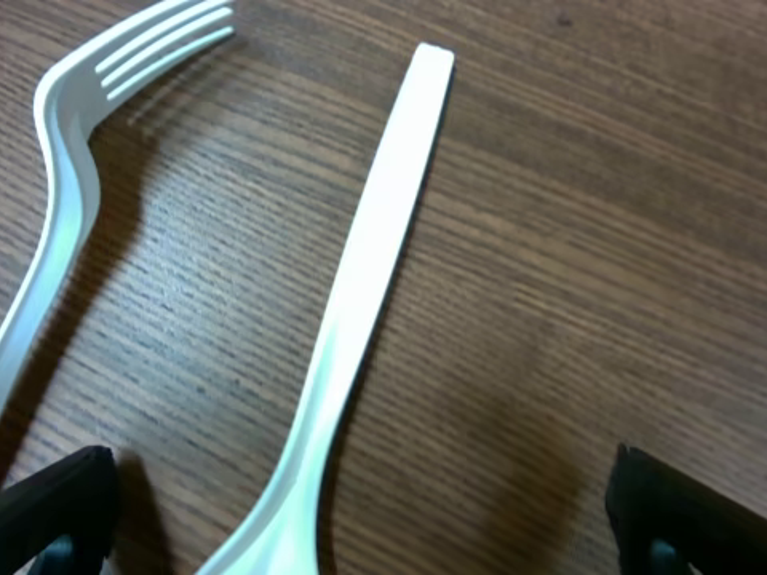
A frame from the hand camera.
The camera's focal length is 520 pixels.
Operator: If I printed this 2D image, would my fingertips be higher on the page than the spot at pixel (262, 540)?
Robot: yes
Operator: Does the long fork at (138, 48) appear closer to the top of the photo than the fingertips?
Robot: yes
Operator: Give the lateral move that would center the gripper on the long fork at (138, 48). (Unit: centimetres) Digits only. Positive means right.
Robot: -5.1
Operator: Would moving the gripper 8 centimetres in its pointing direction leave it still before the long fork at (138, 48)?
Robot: no
